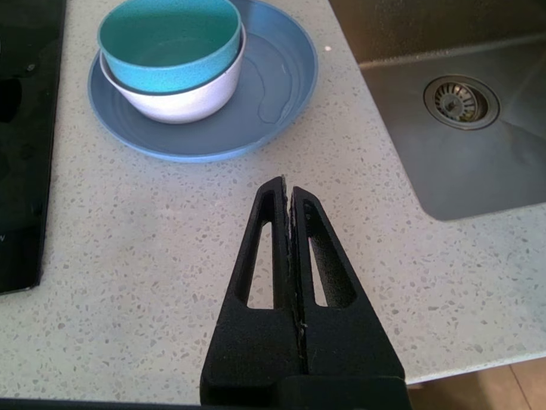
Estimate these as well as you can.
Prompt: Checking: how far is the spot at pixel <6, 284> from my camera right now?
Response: 27.5 cm.

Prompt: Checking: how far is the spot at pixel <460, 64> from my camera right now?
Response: 70.0 cm.

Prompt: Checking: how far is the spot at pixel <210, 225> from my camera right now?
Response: 30.2 cm.

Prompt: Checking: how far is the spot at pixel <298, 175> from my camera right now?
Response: 32.5 cm.

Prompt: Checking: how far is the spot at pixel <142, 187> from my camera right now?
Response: 32.0 cm.

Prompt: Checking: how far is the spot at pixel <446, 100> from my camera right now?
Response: 66.2 cm.

